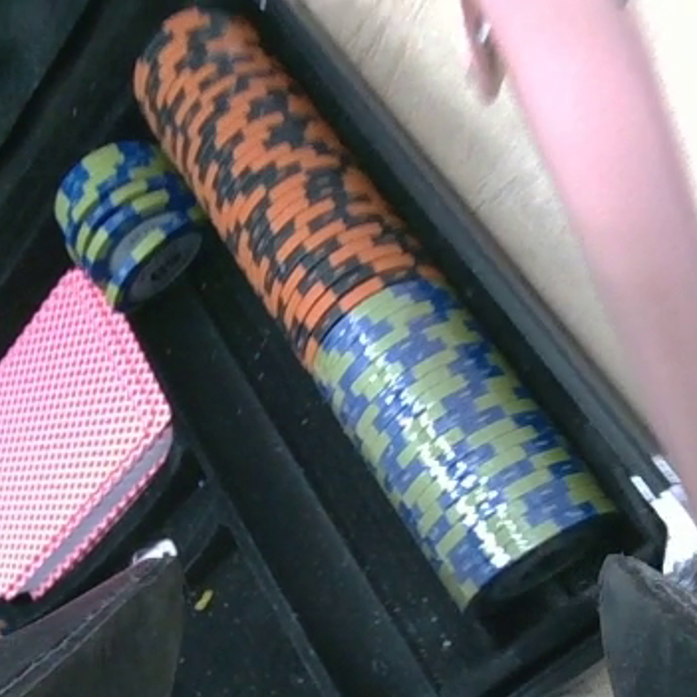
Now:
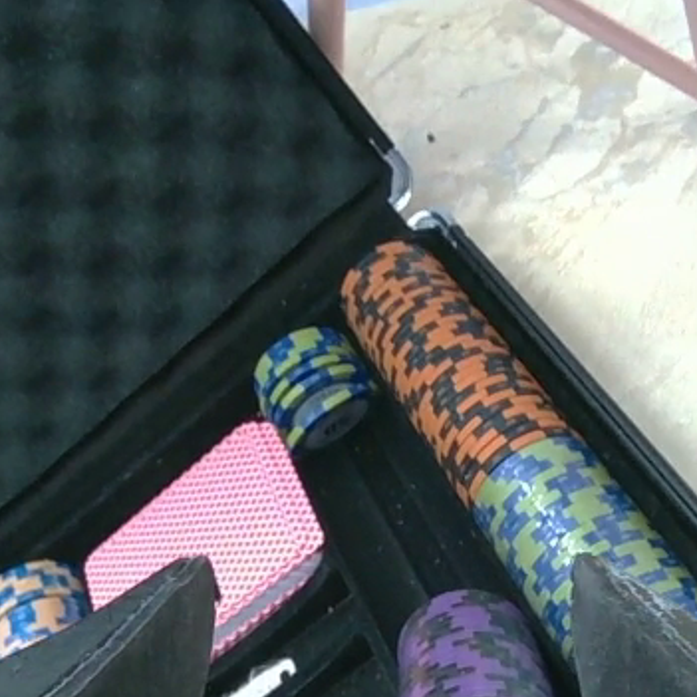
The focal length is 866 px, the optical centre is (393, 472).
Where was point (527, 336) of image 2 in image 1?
[362, 135]
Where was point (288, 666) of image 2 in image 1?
[169, 547]
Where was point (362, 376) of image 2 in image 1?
[178, 203]
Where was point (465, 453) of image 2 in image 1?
[293, 315]
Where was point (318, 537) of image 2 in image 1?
[165, 411]
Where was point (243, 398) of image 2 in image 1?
[53, 243]
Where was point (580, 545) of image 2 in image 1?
[428, 437]
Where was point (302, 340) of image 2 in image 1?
[98, 167]
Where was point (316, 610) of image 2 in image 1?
[184, 488]
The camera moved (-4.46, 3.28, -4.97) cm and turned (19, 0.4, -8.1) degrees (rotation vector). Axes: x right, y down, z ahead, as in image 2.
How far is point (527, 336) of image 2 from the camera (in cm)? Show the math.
Same point in image 1: (362, 135)
Lens distortion: small
Without the rotation = (362, 135) rotated by (-19, -0.4, 8.1) degrees = (383, 436)
Disparity in x = 383 - 527 = -144 px
Pixels from centre = 383 - 393 = -10 px
Depth = (focal length * move right - pixels from centre * move ahead) / disparity = (866 * (-4.46) - (-10) * (-4.97)) / (-144) = (-3862.36 - 49.7) / (-144) = -3912.06 / (-144) = 27.2 cm
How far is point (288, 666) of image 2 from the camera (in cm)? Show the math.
Same point in image 1: (169, 547)
Lens distortion: small
Without the rotation = (169, 547) rotated by (-19, -0.4, 8.1) degrees = (113, 819)
Disparity in x = 113 - 288 = -175 px
Pixels from centre = 113 - 393 = -280 px
Depth = (focal length * move right - pixels from centre * move ahead) / disparity = (866 * (-4.46) - (-280) * (-4.97)) / (-175) = (-3862.36 - 1391.6) / (-175) = -5253.96 / (-175) = 30.0 cm
